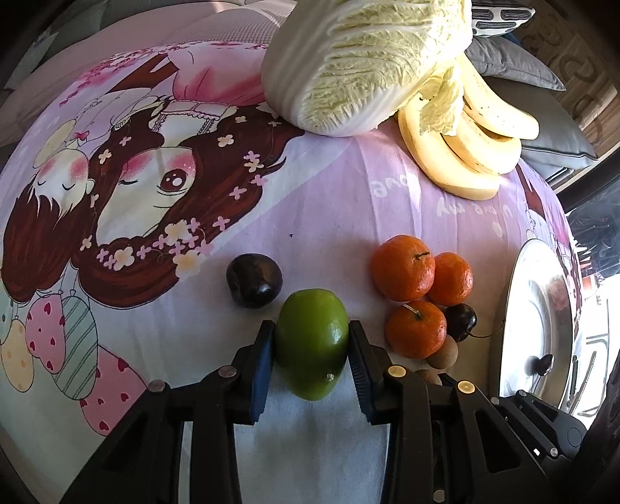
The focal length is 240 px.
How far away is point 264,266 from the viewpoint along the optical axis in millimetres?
120

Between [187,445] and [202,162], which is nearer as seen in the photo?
[187,445]

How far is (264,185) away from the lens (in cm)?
15.1

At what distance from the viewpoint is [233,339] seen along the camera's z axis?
12.2 cm

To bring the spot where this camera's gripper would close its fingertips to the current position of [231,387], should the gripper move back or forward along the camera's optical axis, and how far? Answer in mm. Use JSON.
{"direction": "back", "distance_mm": 59}

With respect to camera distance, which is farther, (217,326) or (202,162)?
(202,162)

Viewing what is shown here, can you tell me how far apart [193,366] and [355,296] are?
0.104 metres

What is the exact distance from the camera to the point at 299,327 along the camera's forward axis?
0.101 m

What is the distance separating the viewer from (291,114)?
5.84 inches

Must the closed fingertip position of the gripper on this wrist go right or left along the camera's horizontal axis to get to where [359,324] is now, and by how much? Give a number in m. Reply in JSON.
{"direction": "right", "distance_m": 0.025}

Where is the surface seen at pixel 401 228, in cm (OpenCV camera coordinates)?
(6.7, -2.8, 16.3)

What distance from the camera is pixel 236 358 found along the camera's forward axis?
0.091 m

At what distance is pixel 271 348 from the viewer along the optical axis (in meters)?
0.105

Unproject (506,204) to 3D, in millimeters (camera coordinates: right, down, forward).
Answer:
(253, -80, 219)

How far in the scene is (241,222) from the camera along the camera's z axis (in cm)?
14.1

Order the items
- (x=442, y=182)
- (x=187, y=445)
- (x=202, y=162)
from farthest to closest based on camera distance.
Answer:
(x=442, y=182) → (x=202, y=162) → (x=187, y=445)

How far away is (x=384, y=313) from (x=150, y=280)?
147 millimetres

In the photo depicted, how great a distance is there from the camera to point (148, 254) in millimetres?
124

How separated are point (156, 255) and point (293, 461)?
0.493 feet

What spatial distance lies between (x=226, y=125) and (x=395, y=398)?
0.208 meters

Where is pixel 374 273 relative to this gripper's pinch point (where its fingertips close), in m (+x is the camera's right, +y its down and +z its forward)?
(0.040, -0.031, 0.008)

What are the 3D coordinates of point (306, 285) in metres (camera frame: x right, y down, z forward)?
(-0.001, 0.011, 0.139)

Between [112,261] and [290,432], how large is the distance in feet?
0.505

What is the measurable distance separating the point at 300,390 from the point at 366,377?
43 millimetres

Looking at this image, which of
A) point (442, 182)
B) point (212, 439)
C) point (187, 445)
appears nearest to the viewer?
point (212, 439)

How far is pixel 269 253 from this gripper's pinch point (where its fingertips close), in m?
0.049
